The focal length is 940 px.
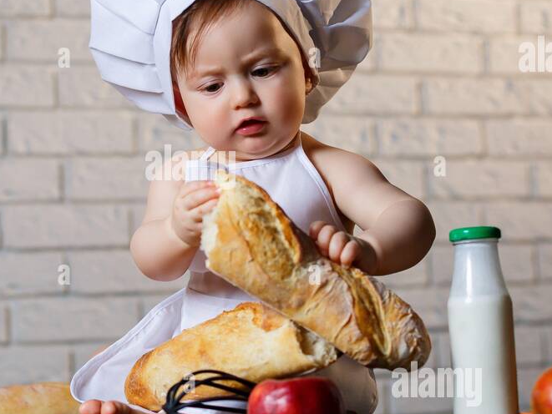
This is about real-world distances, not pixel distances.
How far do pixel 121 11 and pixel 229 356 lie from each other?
55 cm

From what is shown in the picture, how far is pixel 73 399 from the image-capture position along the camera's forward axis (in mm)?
1314

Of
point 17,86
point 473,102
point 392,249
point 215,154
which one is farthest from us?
point 473,102

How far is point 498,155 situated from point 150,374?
1.71 meters

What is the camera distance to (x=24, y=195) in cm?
209

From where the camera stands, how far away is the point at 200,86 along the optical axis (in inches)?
45.1

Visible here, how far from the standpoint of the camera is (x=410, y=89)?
241 cm

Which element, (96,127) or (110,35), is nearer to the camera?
(110,35)

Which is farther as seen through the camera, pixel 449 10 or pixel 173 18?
pixel 449 10

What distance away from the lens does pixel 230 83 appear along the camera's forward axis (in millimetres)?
1125

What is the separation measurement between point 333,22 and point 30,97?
102 centimetres

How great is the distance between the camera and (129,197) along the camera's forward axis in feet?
7.05

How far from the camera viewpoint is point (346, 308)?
84cm

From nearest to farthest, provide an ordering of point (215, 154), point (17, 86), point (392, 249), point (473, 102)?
point (392, 249), point (215, 154), point (17, 86), point (473, 102)

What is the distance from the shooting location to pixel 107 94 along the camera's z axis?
2149mm

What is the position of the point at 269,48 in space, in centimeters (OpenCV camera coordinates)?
(-1, -19, 112)

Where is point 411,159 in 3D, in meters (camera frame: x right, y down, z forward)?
(0.34, -0.12, 2.38)

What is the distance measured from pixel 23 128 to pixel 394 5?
0.99 metres

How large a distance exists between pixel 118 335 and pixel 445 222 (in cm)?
88

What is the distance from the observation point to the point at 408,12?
2431mm

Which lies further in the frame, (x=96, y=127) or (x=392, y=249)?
(x=96, y=127)

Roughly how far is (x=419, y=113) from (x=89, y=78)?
839mm

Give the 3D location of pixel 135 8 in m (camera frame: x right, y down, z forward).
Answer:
(-0.18, -0.26, 1.22)
